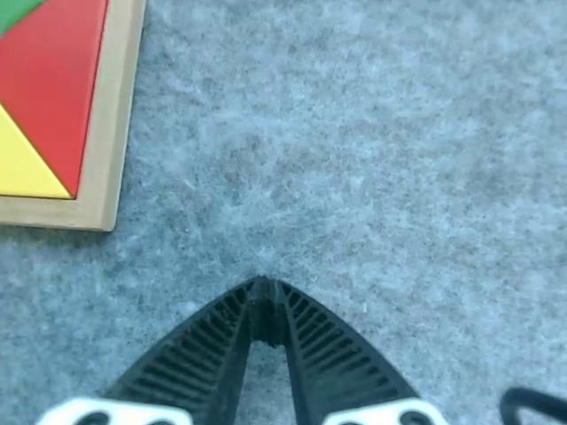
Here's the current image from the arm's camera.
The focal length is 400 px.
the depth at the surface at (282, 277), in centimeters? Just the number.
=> 13.1
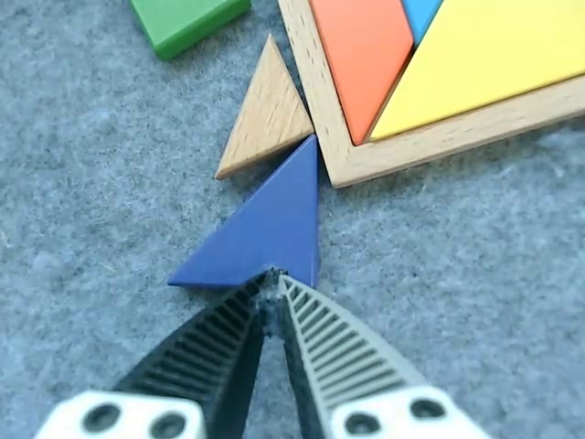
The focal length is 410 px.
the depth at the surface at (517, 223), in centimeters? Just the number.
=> 12.1
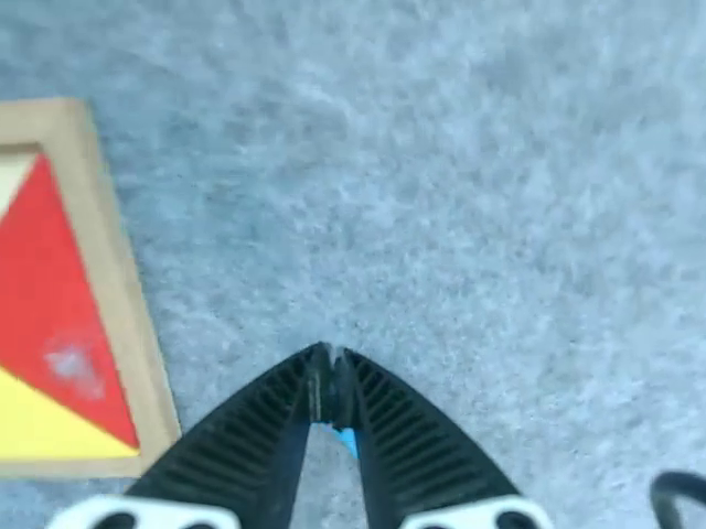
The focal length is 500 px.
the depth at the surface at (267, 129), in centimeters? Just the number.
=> 12.6
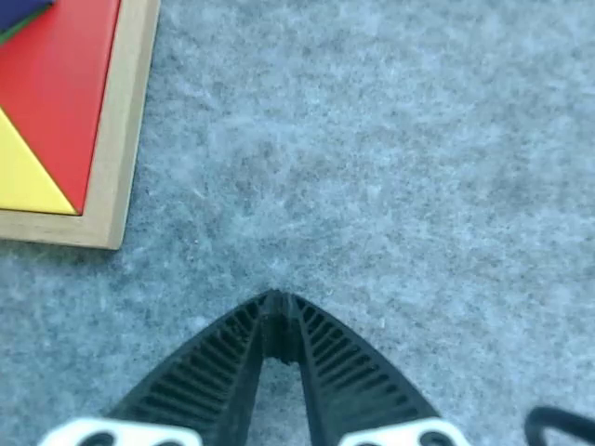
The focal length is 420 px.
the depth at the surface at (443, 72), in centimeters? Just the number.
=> 13.7
